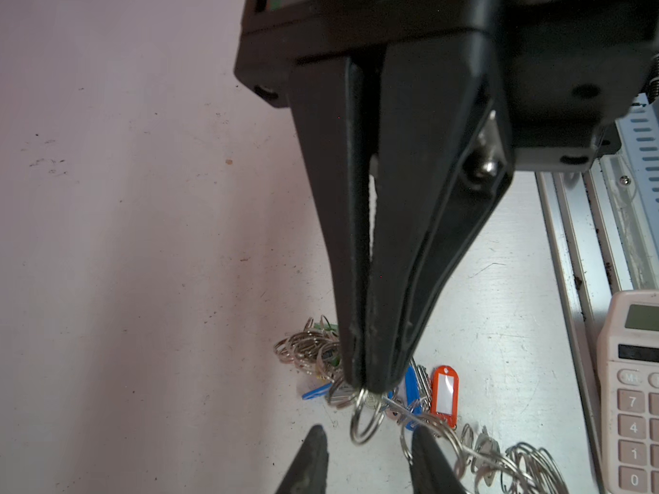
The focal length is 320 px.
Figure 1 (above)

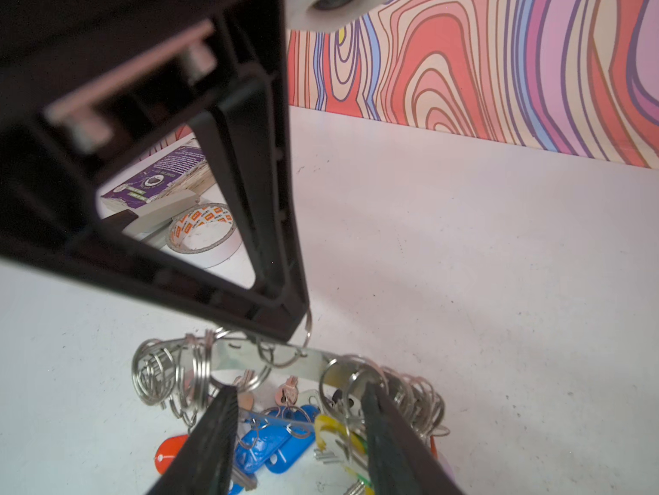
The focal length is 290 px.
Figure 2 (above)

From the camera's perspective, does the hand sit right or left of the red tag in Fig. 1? Left
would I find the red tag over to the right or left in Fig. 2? Left
